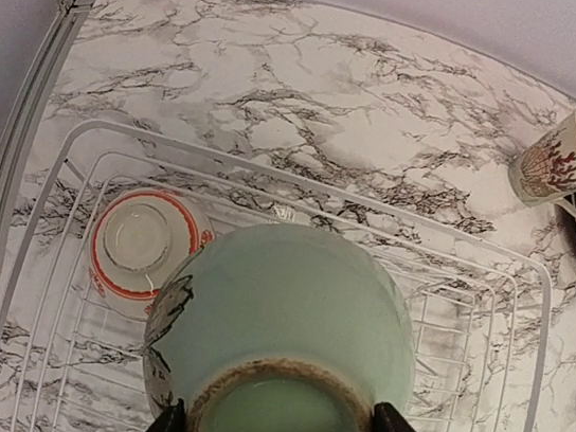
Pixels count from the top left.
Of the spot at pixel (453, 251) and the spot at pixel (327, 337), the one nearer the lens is the spot at pixel (327, 337).
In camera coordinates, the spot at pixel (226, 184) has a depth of 341 mm.
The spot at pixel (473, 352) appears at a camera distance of 341 mm.
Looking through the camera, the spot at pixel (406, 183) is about 387 mm away.
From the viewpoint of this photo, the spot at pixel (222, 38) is 403 mm away.
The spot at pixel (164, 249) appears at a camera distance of 228 mm.
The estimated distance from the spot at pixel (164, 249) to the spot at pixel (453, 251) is 307 mm.
